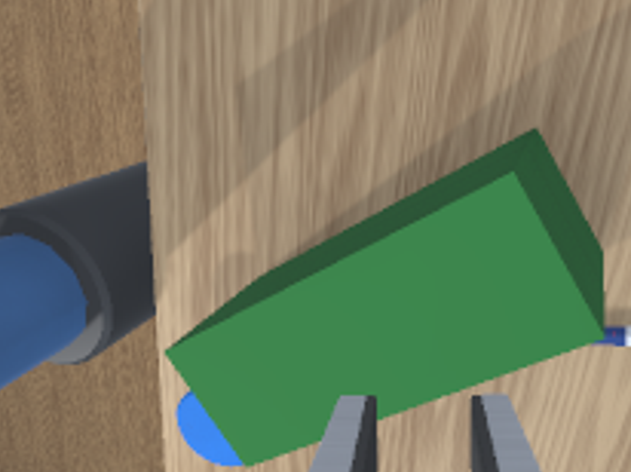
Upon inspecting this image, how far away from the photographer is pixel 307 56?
24.9 cm

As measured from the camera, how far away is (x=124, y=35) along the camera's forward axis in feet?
4.57

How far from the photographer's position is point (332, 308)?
199 mm

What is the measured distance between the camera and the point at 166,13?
0.888 feet

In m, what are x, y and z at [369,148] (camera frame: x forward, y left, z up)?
(0.251, -0.025, 0.037)

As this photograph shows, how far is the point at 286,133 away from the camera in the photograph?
26.6 cm

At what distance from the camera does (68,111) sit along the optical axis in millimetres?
1532

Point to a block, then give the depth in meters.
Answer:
(405, 304), 0.187 meters

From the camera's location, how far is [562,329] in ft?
0.55

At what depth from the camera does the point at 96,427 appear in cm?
191.4
